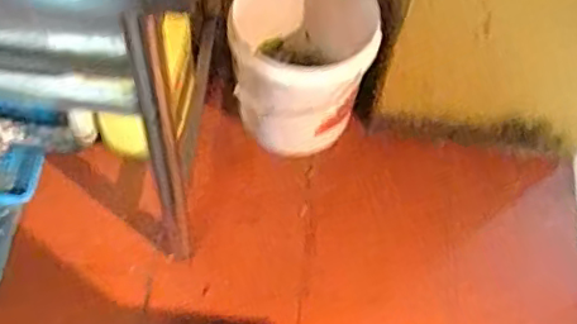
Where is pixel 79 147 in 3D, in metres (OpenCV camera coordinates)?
(-0.452, -0.031, 1.559)

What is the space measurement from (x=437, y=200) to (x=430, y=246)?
103 mm

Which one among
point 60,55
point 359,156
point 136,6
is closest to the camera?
point 136,6

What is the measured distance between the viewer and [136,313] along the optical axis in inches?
58.99

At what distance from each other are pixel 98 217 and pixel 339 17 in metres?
0.70

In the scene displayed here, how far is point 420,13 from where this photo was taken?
1.42 meters

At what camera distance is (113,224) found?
5.089 ft

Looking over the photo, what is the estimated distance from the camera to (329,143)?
1.60 m

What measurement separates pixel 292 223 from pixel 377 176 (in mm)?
224

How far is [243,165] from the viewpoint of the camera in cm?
155.7

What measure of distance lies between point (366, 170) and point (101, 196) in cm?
58.4

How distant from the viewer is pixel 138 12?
2.677 ft

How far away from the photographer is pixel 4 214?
4.930 feet

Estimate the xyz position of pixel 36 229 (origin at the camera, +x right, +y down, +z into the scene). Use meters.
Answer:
(-0.549, 0.147, 1.562)

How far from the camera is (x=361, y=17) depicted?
1.64 meters

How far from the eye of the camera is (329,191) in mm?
1600

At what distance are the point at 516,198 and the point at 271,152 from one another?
1.798 feet

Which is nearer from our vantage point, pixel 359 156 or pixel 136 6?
pixel 136 6

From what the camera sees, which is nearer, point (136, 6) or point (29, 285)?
point (136, 6)

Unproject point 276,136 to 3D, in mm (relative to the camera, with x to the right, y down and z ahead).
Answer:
(-25, -54, 1525)

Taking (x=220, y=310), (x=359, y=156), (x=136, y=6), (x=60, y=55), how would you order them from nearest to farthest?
(x=136, y=6) < (x=60, y=55) < (x=220, y=310) < (x=359, y=156)

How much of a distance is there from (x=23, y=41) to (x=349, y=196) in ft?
2.67

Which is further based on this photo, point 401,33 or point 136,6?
point 401,33
